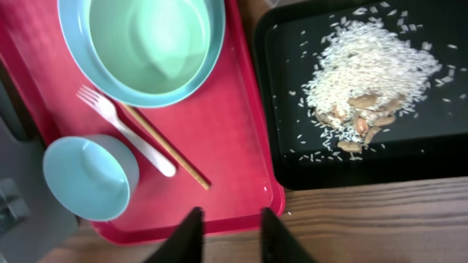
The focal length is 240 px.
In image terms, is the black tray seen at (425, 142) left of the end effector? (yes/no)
No

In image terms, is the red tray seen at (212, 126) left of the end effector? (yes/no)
Yes

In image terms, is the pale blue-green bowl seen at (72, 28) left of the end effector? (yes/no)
Yes

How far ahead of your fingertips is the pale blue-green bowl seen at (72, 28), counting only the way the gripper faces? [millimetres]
215 millimetres

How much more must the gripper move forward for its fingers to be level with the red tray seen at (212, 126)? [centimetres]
19.9 centimetres

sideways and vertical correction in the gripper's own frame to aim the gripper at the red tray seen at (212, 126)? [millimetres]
25 millimetres left, 47 millimetres down

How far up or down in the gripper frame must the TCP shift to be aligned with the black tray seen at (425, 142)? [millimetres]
49 millimetres down

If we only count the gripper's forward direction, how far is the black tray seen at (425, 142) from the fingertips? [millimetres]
163 millimetres

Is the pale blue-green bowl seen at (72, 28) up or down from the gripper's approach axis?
Up

